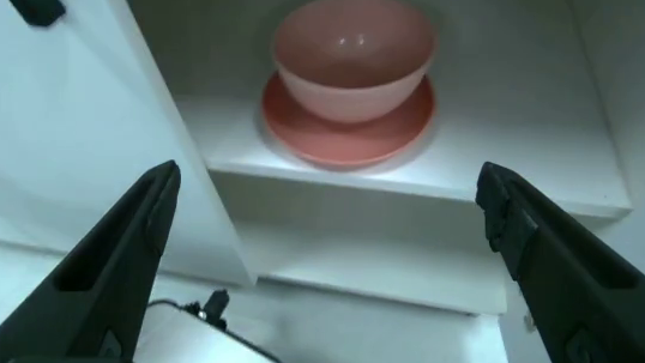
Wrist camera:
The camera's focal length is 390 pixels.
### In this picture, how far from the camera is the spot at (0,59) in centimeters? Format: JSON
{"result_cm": 27.2}

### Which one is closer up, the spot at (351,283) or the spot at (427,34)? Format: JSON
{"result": "spot at (427,34)"}

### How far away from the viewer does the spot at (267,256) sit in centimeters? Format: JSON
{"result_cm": 60.8}

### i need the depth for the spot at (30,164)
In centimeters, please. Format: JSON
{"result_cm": 39.9}

